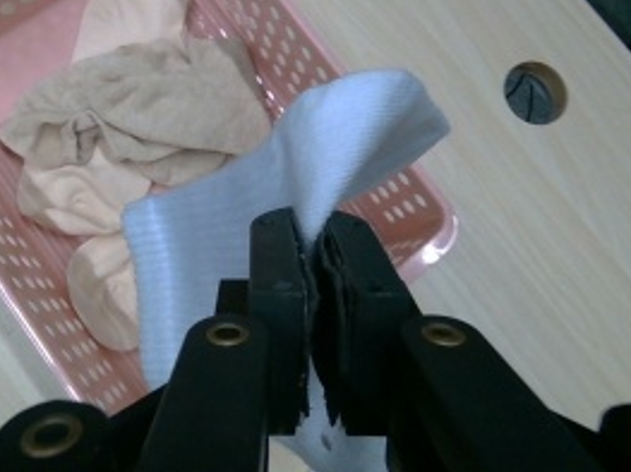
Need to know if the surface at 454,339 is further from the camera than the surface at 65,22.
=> Nope
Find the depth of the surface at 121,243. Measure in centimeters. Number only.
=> 32
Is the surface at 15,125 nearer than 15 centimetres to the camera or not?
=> Nope
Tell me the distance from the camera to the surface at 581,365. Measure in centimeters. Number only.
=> 38
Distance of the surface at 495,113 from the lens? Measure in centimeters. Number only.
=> 40
